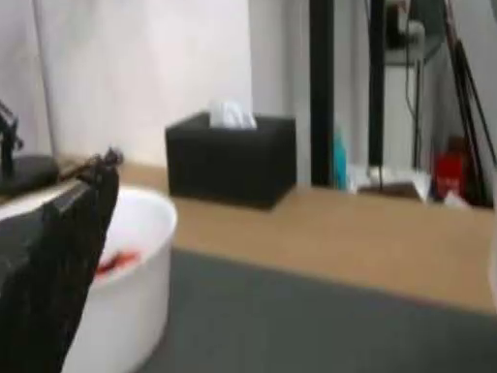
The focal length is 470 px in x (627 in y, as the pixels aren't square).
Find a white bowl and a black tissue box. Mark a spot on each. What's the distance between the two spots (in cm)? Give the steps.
White bowl: at (122, 324), depth ≈ 42.1 cm
Black tissue box: at (232, 166), depth ≈ 78.5 cm
Difference across the image ≈ 12.9 cm
Depth difference = 78.5 − 42.1 = 36.4 cm
Distance = √(difference across the image² + depth difference²) = √(12.9² + 36.4²) = 38.6 cm
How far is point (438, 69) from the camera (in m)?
2.472
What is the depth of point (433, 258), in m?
0.619
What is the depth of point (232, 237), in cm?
70.2
